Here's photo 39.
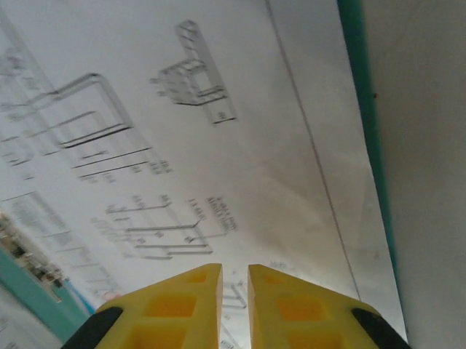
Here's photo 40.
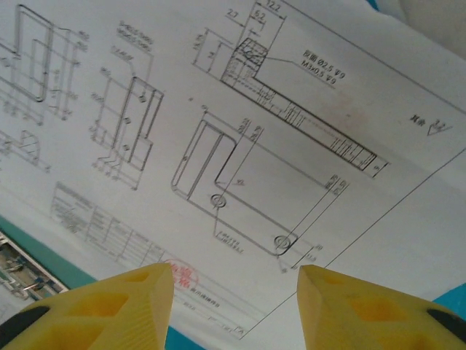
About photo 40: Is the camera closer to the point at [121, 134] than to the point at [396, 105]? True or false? false
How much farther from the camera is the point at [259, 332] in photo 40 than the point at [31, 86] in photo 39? 83 mm
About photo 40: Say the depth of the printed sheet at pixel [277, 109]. 109 mm
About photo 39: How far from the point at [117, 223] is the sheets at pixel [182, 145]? 64 mm
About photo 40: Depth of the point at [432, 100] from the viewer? 90 mm
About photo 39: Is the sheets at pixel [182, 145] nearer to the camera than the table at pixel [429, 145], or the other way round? the table
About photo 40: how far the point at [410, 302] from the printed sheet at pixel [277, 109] 73 mm
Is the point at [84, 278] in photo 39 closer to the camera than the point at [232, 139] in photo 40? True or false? false
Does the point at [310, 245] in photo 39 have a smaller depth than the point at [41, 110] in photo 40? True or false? true
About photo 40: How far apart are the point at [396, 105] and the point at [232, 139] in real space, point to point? 61 mm
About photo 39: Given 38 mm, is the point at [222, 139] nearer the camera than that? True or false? false
